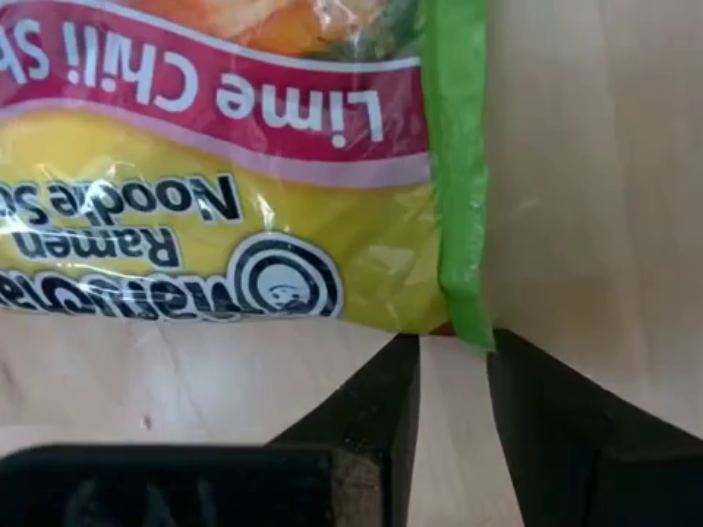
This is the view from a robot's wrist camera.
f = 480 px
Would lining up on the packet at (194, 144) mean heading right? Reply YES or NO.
NO

